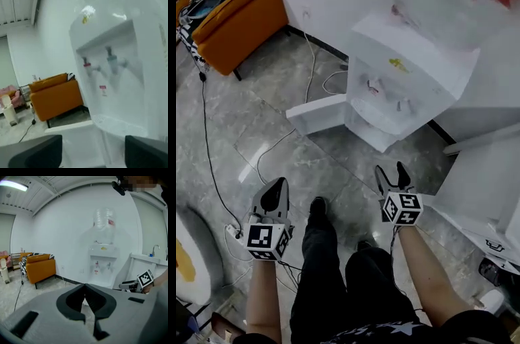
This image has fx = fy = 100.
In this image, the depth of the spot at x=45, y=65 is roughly 121.6 inches.
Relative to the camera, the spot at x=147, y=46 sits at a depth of 6.4 inches.
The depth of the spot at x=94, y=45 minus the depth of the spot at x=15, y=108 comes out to -96.5 inches.
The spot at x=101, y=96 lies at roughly 14.6 inches from the camera.
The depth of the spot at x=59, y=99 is 51.8 inches.
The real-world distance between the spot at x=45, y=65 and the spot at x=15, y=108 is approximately 68.1 inches.
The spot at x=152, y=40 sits 6.6 inches from the camera.
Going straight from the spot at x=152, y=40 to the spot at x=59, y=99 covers 50.5 inches.
